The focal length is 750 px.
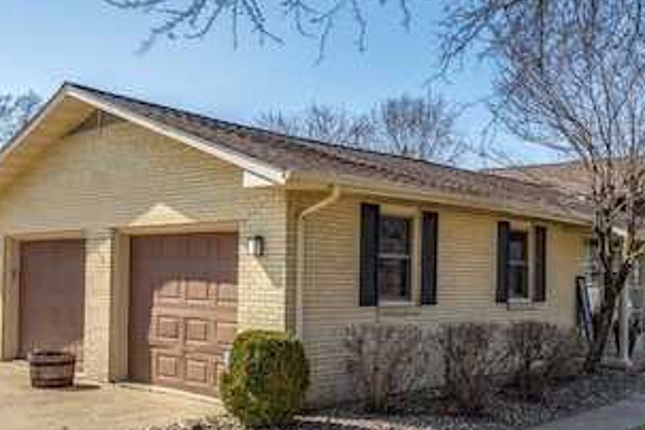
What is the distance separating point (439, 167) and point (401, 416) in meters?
8.26

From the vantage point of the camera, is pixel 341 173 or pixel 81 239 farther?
pixel 81 239

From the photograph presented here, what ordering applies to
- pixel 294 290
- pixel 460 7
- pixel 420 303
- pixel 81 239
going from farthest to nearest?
pixel 81 239 > pixel 420 303 > pixel 294 290 > pixel 460 7

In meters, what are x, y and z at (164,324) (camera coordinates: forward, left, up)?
(10.80, 2.26, -1.59)

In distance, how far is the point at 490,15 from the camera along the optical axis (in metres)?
6.85

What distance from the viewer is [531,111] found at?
39.6 ft

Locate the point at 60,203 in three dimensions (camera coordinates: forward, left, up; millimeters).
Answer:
(12456, 4271, 172)

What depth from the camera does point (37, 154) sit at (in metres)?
13.1

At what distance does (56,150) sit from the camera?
12.7m

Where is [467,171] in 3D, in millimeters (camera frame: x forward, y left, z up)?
(18188, -3549, 1046)

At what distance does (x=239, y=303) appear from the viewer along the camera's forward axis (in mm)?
9384

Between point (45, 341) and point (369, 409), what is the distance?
689 centimetres

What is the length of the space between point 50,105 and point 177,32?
24.6 ft

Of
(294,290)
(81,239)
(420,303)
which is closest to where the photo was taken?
(294,290)

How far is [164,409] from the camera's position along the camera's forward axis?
369 inches

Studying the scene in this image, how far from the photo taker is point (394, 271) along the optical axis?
10.5m

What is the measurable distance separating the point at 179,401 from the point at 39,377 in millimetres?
2326

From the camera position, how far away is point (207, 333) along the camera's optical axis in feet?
33.0

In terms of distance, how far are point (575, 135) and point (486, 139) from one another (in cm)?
177

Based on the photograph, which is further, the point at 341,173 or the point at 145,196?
the point at 145,196

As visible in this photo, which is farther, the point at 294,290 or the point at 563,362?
the point at 563,362

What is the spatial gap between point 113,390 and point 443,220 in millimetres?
5403

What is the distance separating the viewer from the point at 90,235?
38.5 ft
